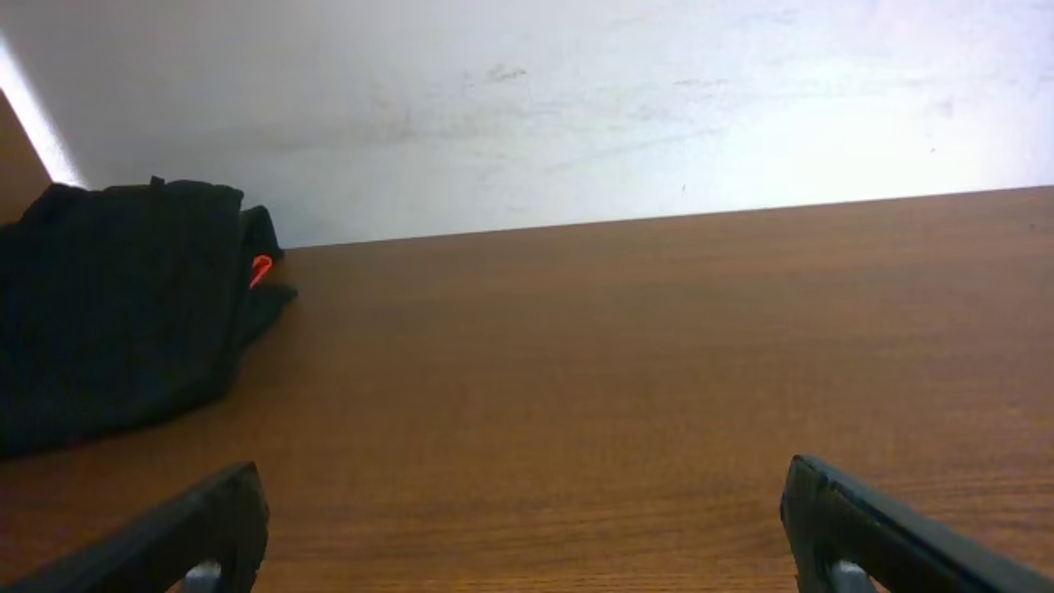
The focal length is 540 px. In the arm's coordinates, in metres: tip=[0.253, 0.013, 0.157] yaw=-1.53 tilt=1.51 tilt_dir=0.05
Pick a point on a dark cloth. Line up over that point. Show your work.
Dark cloth: at (134, 313)
Going straight down, the gripper lands: below the picture
Gap right in the picture ≈ -0.292 m
Gap up in the picture ≈ 0.254 m
Picture right, in the arm's axes = (cos(yaw), sin(yaw)) = (cos(-1.53), sin(-1.53)) = (0.041, -0.999)
Picture up, in the arm's axes = (-sin(yaw), cos(yaw)) = (0.999, 0.041)
Move = gap right · picture right + gap up · picture up = -0.292 · (0.041, -0.999) + 0.254 · (0.999, 0.041) = (0.242, 0.302) m
Target = tip + move = (0.253, 0.013) + (0.242, 0.302) = (0.495, 0.315) m
Length of the move = √(0.242² + 0.302²) = 0.387 m
Lined up already (within 0.02 m)? 0.387 ≥ 0.02, so no
